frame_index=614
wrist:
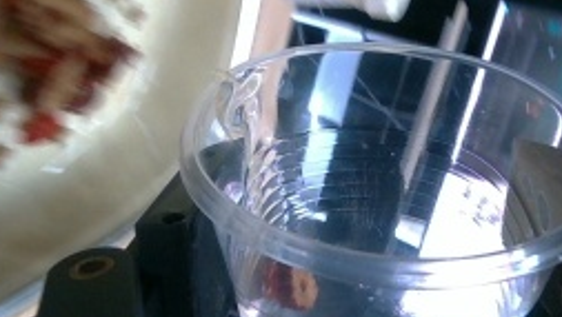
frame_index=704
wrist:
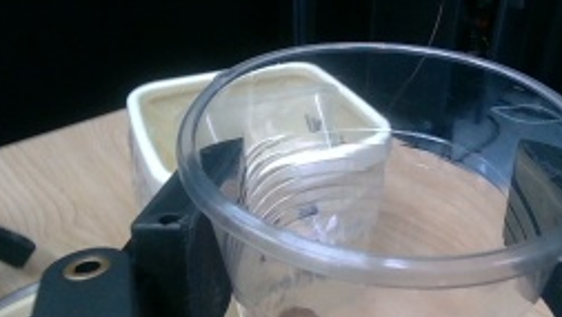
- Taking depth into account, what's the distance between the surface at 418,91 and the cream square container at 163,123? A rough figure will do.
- 297 mm
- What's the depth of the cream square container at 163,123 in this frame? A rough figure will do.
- 391 mm
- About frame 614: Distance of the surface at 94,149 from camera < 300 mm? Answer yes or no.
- yes
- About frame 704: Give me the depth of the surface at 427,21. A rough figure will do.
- 1467 mm
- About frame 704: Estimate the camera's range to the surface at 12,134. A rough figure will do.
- 1301 mm
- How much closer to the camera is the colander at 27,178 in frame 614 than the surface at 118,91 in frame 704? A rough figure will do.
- 1301 mm
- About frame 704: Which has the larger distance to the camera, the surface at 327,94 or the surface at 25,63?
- the surface at 25,63
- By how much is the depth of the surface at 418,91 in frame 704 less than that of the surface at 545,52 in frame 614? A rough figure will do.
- 1602 mm
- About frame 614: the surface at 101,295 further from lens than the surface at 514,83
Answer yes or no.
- no
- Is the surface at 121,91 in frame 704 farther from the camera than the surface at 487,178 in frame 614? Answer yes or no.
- yes
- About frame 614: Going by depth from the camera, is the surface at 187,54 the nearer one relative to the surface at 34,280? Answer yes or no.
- no
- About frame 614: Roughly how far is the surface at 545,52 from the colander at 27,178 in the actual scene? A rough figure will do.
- 1961 mm
